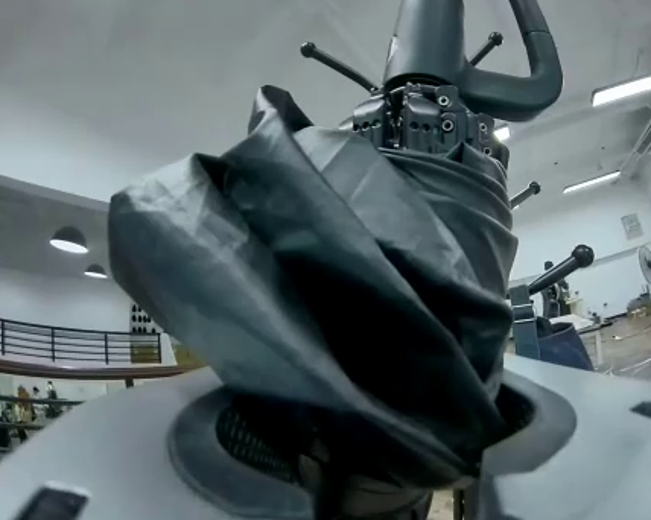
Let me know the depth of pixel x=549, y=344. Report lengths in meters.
0.125 meters
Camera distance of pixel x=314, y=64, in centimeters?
190.6 centimeters
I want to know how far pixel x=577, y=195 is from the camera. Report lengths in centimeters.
300.9 centimeters
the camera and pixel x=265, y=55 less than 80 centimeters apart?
no
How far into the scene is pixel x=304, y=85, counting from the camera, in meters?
2.139 meters
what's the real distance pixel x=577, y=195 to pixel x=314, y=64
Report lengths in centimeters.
575.0 centimeters
